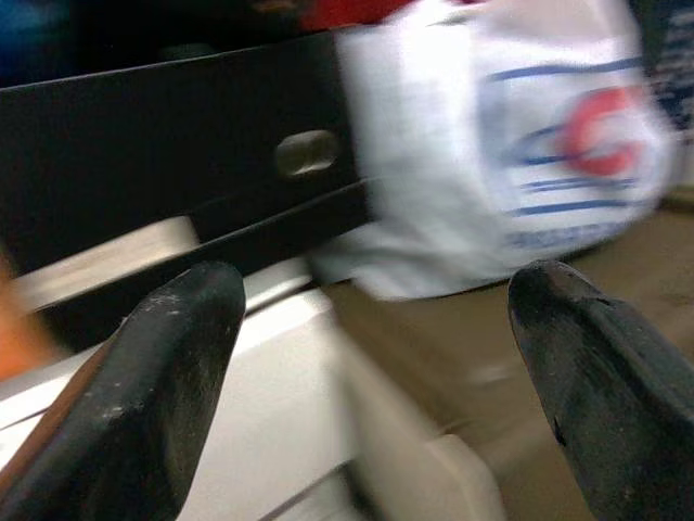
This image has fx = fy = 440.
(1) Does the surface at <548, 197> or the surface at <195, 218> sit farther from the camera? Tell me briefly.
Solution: The surface at <548, 197> lies farther out.
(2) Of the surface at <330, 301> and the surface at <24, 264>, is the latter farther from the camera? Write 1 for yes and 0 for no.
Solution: 0
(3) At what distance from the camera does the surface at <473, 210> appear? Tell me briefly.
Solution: The depth is 32.5 cm.
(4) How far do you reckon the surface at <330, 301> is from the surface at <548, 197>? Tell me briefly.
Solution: Straight line: 18.4 cm.
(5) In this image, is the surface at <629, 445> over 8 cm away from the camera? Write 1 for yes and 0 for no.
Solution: 0
